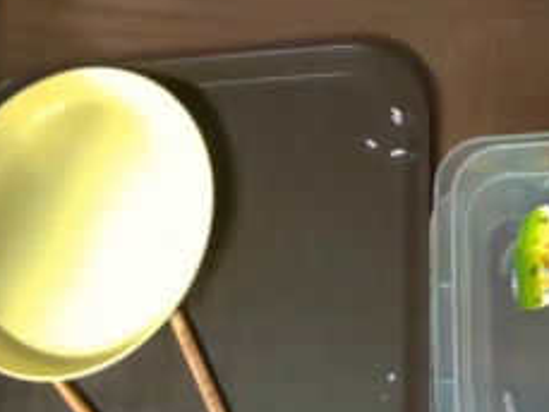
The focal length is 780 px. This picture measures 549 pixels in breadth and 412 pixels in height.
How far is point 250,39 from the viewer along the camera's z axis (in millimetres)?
468

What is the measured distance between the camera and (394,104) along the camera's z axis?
0.426 metres

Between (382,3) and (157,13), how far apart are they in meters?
0.148

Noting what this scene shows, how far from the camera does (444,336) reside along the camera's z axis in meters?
0.387

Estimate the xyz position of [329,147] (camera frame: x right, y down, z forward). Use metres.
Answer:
(0.030, -0.033, 0.432)

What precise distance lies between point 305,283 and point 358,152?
0.252 feet

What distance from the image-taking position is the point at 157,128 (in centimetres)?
46.1

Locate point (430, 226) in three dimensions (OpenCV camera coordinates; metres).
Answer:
(0.079, 0.010, 0.403)

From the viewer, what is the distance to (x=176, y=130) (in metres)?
0.452

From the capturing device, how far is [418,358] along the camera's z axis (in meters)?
0.389

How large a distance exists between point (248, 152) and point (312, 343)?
0.375 ft

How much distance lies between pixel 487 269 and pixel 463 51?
0.121m

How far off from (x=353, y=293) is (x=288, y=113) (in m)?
0.110

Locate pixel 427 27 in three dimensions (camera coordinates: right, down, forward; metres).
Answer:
(0.086, -0.101, 0.433)

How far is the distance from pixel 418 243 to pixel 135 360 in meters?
0.167

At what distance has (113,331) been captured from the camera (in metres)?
0.439

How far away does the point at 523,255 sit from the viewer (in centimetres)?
36.3

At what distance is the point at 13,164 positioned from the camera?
49.2cm
